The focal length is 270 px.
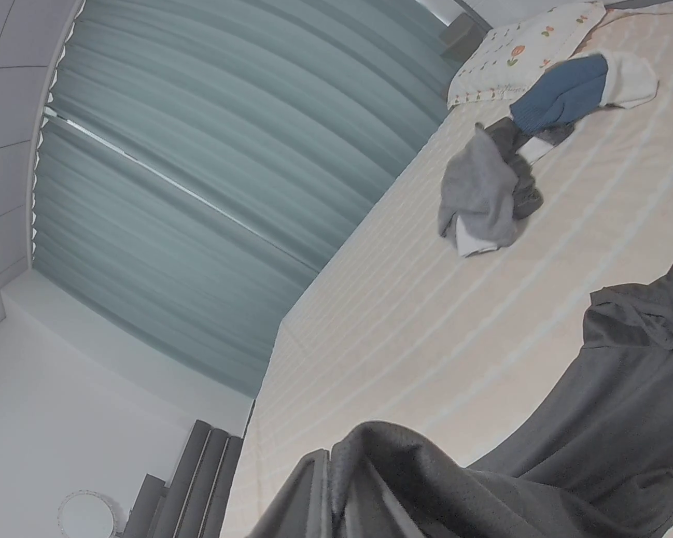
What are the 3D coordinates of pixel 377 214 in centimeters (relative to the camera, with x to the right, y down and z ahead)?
(18.5, -24.7, 120.9)

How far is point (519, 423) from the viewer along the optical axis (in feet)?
0.753

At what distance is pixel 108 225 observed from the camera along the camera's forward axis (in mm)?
1683

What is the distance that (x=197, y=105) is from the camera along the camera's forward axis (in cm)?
137.7

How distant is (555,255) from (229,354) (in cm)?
245.1

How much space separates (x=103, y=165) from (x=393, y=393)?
2.266 m

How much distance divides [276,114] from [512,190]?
140.2 centimetres

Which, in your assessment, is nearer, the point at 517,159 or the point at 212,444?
the point at 517,159

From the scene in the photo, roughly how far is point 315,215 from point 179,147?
3.187 feet

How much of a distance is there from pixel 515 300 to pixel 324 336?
2.127ft

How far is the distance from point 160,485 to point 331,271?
207.8cm

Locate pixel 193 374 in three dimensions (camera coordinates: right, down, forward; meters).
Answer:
(-1.454, 1.032, 2.356)

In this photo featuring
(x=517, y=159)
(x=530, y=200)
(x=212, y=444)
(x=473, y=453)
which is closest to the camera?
(x=473, y=453)

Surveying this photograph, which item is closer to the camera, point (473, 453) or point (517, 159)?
point (473, 453)

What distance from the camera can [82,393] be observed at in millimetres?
1656

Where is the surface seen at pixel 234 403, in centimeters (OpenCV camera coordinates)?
(-105.7, 136.4, 242.1)

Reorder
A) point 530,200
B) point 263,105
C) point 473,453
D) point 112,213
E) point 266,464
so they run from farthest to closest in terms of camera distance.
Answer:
point 112,213 > point 263,105 > point 266,464 > point 530,200 > point 473,453

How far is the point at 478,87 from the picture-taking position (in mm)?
831

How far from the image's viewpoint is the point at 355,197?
162.4 centimetres

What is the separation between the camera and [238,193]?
1620 mm

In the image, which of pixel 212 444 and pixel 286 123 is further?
pixel 212 444

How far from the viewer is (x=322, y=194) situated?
1622 mm

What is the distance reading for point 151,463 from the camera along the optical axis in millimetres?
1644
